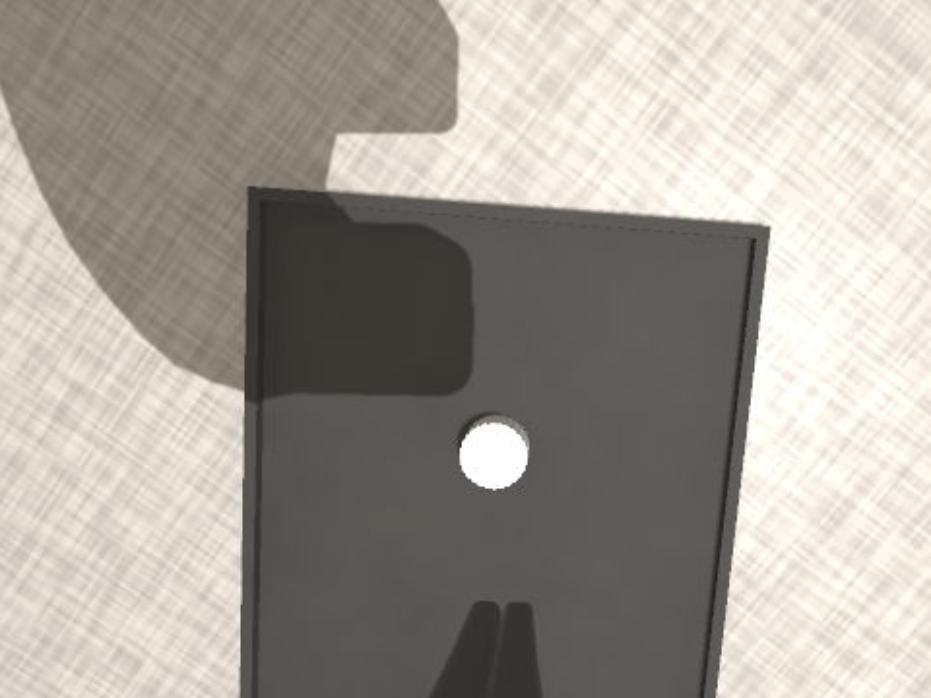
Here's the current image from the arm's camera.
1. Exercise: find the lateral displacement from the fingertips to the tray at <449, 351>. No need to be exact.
Left 4 centimeters.
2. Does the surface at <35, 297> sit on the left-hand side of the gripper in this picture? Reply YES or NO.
YES.
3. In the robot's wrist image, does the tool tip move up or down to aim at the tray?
Up.
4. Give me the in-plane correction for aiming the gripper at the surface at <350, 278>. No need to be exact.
Left 9 centimeters, up 5 centimeters.
